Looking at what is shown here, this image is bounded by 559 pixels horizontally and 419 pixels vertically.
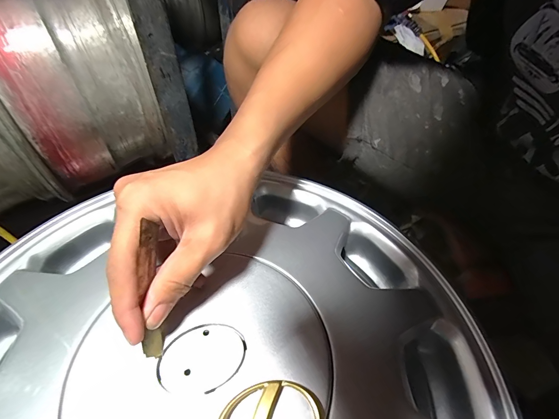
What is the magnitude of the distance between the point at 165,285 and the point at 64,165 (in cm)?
43.4

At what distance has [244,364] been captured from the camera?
21.0cm

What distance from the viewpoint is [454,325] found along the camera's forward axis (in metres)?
0.251

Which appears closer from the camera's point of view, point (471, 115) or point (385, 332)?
point (385, 332)

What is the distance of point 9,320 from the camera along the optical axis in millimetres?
265

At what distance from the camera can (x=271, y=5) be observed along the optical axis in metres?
0.340

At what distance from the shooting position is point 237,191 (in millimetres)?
211

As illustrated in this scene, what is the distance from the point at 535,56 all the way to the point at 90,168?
619 millimetres

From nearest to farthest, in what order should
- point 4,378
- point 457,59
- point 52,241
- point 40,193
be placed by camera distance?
point 4,378 → point 52,241 → point 40,193 → point 457,59

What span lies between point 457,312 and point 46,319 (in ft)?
1.098

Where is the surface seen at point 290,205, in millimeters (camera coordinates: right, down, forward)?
(13, -5, 365)

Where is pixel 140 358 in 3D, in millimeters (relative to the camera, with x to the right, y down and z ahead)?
(-95, 102, 212)

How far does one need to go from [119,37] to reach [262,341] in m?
0.470

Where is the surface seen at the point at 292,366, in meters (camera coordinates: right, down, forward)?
(0.009, 0.107, 0.209)

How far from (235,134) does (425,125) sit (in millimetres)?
268

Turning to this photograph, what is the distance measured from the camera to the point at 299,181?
0.358 metres

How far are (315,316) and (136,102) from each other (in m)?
0.453

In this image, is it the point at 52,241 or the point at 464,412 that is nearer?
the point at 464,412

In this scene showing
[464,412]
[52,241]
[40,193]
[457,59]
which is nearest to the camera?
[464,412]

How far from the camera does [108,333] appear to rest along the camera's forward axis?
22.2 centimetres

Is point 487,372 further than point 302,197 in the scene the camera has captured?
No

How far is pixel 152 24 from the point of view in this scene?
0.400m

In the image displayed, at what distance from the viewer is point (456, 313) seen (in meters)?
0.257
